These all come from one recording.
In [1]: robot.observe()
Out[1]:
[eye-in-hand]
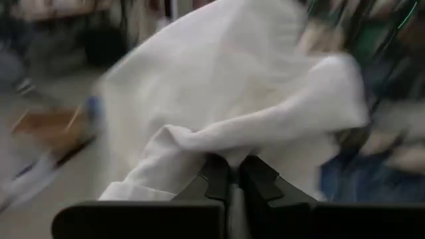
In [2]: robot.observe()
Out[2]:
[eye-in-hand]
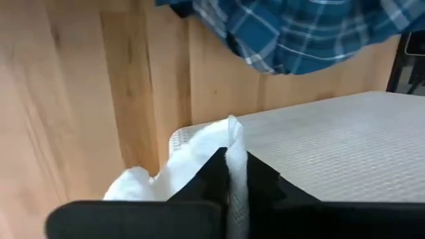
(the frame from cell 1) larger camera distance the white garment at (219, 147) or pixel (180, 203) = white garment at (219, 147)
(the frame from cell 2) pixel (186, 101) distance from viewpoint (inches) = 10.2
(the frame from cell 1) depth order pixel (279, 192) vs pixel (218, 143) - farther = pixel (218, 143)
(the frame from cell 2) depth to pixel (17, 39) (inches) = 7.7
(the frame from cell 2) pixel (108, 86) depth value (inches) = 9.1
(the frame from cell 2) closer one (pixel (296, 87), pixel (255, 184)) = pixel (255, 184)
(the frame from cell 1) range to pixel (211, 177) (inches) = 2.9
